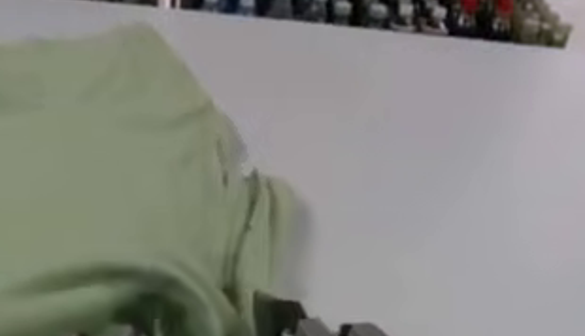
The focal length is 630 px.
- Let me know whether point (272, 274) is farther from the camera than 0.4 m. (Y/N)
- N
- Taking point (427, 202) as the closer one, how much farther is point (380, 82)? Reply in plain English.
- The extra depth of point (380, 82) over point (427, 202) is 0.145 m.
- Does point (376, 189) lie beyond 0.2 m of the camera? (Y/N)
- Y
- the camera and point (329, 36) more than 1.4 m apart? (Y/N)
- N
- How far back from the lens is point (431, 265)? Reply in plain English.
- The depth of point (431, 265) is 0.347 m.
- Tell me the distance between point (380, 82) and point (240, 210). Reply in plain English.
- The real-world distance between point (380, 82) and point (240, 210) is approximately 0.246 m.
